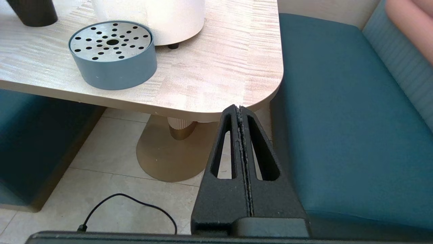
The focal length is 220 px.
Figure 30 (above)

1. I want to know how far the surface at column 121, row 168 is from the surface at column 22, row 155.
My estimate is 380mm.
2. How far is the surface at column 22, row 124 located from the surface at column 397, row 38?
1573mm
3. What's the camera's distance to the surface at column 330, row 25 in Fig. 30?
It's 1227mm away.
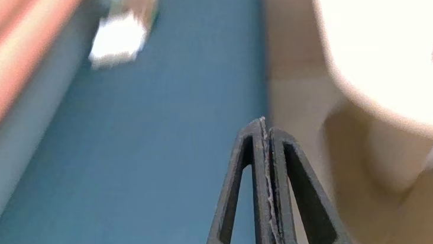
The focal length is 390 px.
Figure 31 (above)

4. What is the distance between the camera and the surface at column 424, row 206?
Depth: 1144mm.
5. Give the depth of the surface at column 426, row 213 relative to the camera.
1126mm, roughly.
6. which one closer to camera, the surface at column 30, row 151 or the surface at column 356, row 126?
It looks like the surface at column 30, row 151 is nearer.
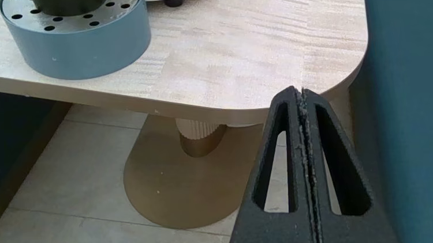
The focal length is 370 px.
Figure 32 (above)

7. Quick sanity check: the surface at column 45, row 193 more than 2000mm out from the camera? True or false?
False
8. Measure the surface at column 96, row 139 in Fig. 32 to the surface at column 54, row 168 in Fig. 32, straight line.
147mm
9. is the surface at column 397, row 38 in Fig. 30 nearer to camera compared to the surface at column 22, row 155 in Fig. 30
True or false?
False
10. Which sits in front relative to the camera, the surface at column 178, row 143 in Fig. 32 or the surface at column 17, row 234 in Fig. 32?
The surface at column 17, row 234 in Fig. 32, it seems.
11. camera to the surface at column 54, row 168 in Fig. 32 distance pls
Roughly 1182mm from the viewpoint.
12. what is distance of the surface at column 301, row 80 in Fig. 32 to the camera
Looks like 339mm.
